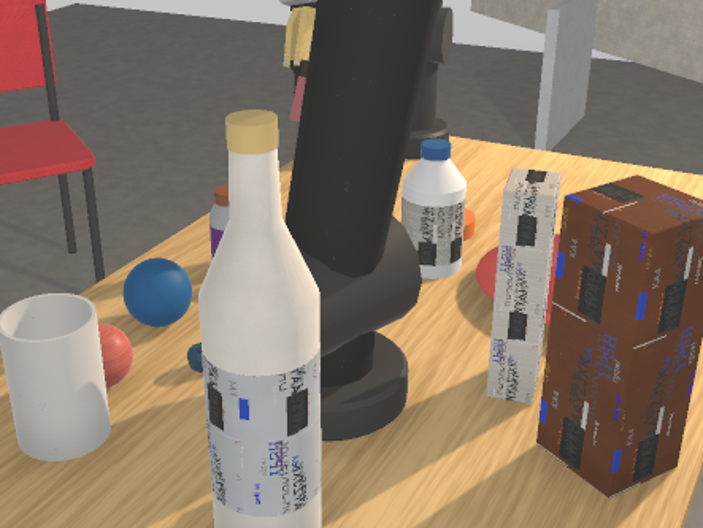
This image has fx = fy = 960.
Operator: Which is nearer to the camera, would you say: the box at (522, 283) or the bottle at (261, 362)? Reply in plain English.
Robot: From the camera's viewpoint, the closer of the box at (522, 283) and the bottle at (261, 362) is the bottle.
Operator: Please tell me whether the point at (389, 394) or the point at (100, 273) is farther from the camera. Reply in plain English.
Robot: Of the point at (389, 394) and the point at (100, 273), the more remote from the camera is the point at (100, 273).
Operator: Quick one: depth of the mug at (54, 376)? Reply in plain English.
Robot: Seen from the camera, the mug at (54, 376) lies at a depth of 704mm.
